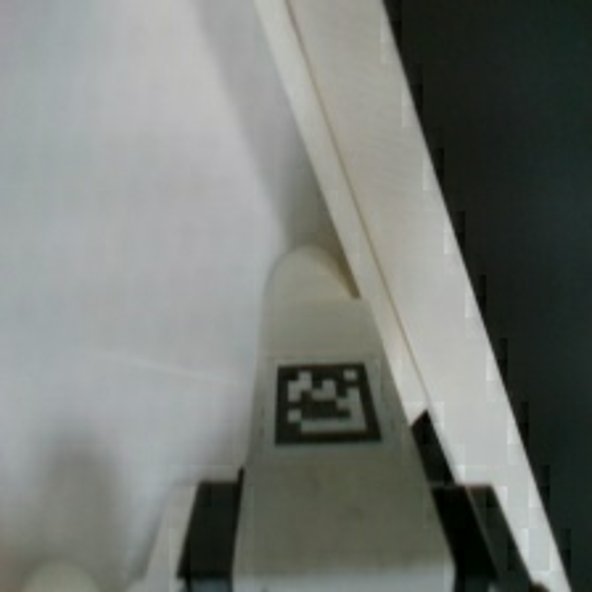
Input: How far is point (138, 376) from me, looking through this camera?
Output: roughly 14.6 cm
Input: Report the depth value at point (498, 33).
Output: roughly 14.1 cm
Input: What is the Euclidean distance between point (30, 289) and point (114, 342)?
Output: roughly 2.8 cm
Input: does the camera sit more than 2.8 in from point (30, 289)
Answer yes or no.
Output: yes
